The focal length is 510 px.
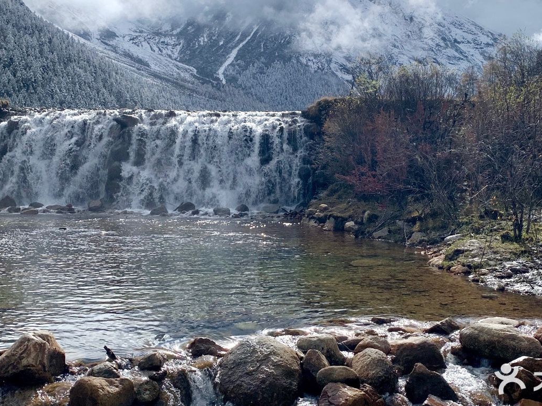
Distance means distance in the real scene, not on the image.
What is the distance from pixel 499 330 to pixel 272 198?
35.8 meters

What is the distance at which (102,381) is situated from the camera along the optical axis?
9.14 metres

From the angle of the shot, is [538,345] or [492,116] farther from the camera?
[492,116]

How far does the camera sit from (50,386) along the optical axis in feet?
31.7

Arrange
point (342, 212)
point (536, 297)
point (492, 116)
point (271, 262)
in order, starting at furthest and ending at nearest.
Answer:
point (342, 212) → point (492, 116) → point (271, 262) → point (536, 297)

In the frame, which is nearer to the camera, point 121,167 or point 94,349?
point 94,349

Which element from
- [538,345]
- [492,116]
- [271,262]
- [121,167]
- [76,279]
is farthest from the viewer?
[121,167]

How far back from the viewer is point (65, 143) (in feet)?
169

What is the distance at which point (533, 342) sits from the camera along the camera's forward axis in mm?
10415

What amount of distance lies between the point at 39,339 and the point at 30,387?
87cm

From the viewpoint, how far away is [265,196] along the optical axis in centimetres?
4623

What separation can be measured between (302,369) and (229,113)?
153 ft

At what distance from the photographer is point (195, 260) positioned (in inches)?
890

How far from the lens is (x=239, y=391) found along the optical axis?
31.1 feet

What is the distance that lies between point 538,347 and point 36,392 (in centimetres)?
980

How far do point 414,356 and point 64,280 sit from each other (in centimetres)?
1287

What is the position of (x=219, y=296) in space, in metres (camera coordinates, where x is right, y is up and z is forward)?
(-1.62, -2.96, 16.35)

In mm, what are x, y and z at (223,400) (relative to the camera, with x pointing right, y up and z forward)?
(-877, -3681, 9621)

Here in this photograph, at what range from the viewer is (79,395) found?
8998 mm

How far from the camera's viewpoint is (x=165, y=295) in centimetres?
1656

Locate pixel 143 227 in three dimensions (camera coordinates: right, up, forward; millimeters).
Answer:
(-8341, -1614, 34378)

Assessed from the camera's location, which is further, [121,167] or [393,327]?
[121,167]

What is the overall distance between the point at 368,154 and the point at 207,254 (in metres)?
17.8
